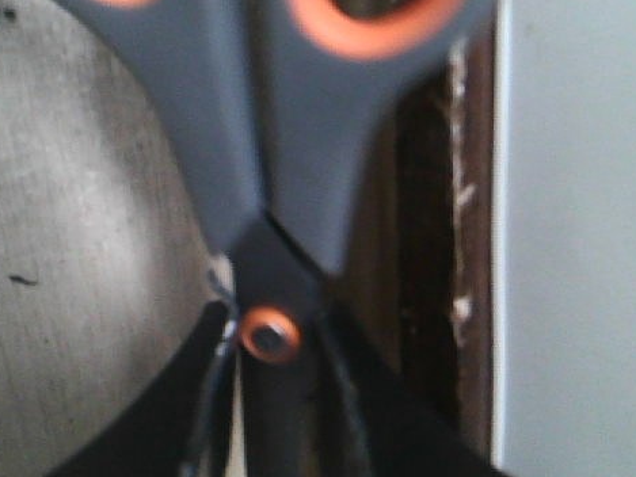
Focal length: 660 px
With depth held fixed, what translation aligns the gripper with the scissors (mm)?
left 3 mm, up 29 mm
